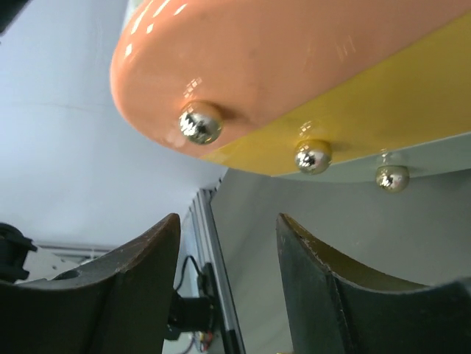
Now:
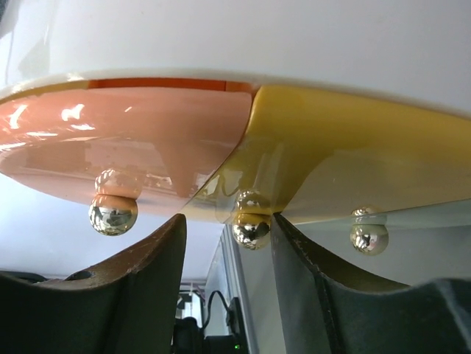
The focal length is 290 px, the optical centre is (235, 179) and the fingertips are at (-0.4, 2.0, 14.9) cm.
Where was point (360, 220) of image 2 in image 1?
[387, 161]
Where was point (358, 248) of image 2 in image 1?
[383, 187]
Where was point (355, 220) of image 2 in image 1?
[383, 160]
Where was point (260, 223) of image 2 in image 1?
[322, 150]
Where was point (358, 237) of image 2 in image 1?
[384, 176]
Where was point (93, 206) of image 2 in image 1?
[184, 115]
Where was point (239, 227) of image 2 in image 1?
[304, 152]
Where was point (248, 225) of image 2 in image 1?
[312, 151]
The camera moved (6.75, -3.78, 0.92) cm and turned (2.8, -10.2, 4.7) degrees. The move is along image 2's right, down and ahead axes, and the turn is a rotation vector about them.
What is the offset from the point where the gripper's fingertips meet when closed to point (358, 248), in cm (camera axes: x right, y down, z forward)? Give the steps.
Same point in image 1: (383, 187)
Lens distortion: small
With the camera's turn undone = (383, 187) rotated by (-2.8, 10.2, -4.7) degrees = (457, 187)
Disparity in x = 457 - 358 = 99 px
Pixels from centre = 457 - 235 = 222 px
Depth = (focal length * move right - pixels from centre * move ahead) / disparity = (290 * 6.75 - 222 * 0.92) / 99 = (1957.5 - 204.24) / 99 = 1753.26 / 99 = 17.7 cm
Right of the camera: about 7.7 cm
Down from the camera: about 4.3 cm
From the fingertips = (right, down, depth) - fingertips = (7.7, 4.3, 17.7) - (-0.4, 2.0, 14.9) = (8.1, 2.3, 2.8) cm
Would closing now pinch that exact spot? no
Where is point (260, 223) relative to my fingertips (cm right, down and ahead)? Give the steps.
Same point in image 1: (322, 150)
Lens distortion: small
With the camera's turn undone = (322, 150) rotated by (-2.8, 10.2, -4.7) degrees = (379, 153)
Disparity in x = 379 - 260 = 119 px
Pixels from centre = 379 - 235 = 144 px
Depth = (focal length * move right - pixels from centre * move ahead) / disparity = (290 * 6.75 - 144 * 0.92) / 119 = (1957.5 - 132.48) / 119 = 1825.02 / 119 = 15.3 cm
Right of the camera = (x - centre x) * depth / focal length = (260 - 235) * 15.3 / 290 = 1.3 cm
Down from the camera = (y - centre y) * depth / focal length = (223 - 179) * 15.3 / 290 = 2.3 cm
From the fingertips = (right, down, depth) - fingertips = (1.3, 2.3, 15.3) - (-0.4, 2.0, 14.9) = (1.7, 0.3, 0.4) cm
Would closing now pinch that exact spot? yes
